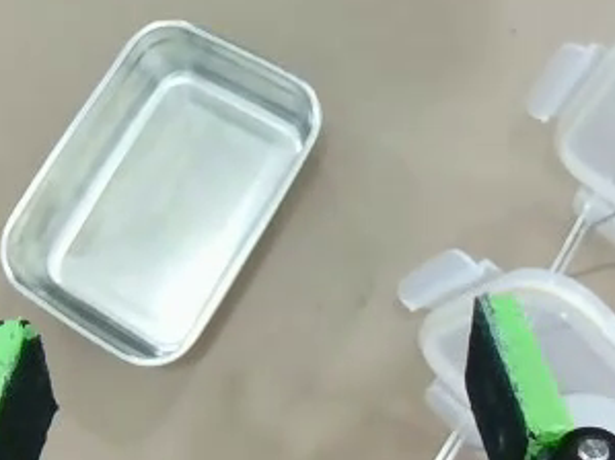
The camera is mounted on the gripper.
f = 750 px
> Estimate depth: the point at (x=107, y=239).
0.456 meters
> what depth is the point at (x=406, y=181) at
0.463 meters
> Need to know how much deeper the point at (x=194, y=313) is than the point at (x=459, y=298).
0.109 meters
> Guess how far the point at (x=251, y=159) is from the lens.
0.467 meters
> For this image, determine the depth of the point at (x=387, y=362).
0.440 meters
> Give me the range from the camera to the point at (x=247, y=438).
0.432 meters
